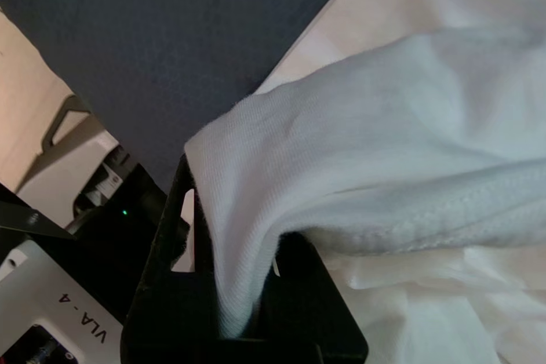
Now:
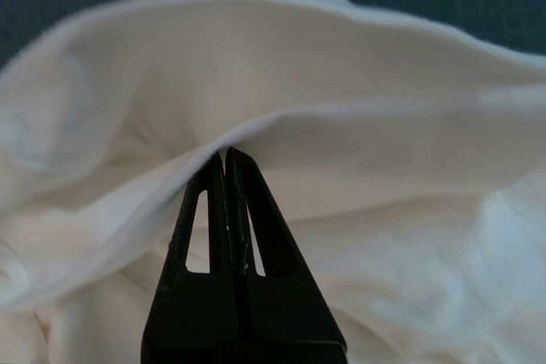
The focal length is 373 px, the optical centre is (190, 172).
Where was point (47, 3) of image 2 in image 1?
out of view
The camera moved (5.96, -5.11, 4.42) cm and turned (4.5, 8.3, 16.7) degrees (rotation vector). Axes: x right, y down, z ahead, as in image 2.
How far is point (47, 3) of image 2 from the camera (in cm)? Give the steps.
Same point in image 1: out of view, so can't triangulate
Depth ≈ 16.0 cm
